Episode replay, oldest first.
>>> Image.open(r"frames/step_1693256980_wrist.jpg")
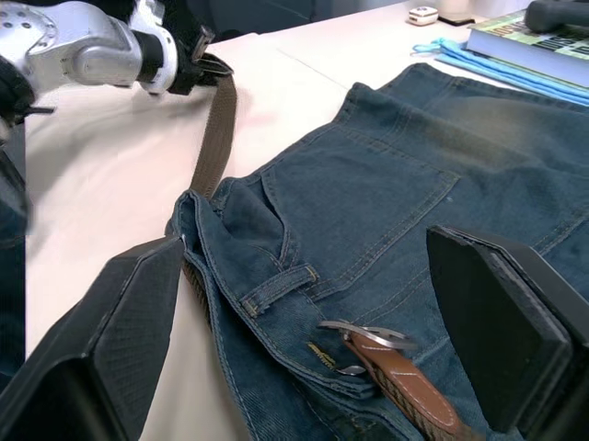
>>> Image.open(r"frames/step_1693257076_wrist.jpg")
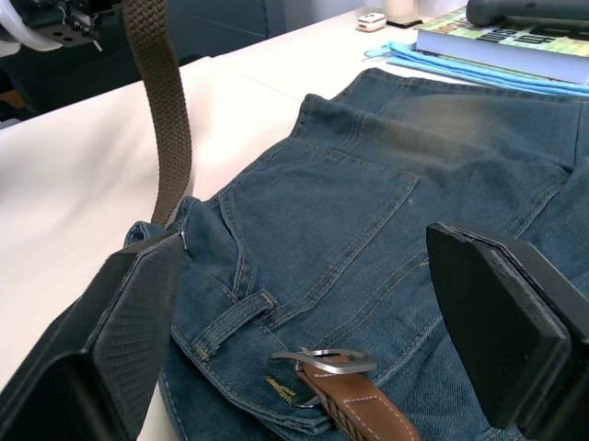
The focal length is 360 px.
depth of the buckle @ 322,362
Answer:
17.8 centimeters.
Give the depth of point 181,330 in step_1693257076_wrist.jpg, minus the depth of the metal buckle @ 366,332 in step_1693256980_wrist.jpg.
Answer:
4.3 centimeters.
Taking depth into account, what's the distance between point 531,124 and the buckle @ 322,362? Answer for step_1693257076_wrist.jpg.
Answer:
33.1 centimeters.
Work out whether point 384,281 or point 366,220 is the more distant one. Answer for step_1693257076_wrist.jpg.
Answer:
Point 366,220.
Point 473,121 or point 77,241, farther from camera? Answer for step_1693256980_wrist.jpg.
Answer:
Point 473,121.
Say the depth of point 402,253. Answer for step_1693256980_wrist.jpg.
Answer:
26.3 centimeters.
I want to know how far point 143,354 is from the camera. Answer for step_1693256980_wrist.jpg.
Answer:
7.1 centimeters.
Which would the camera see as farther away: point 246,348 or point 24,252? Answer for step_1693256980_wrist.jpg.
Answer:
Point 24,252.
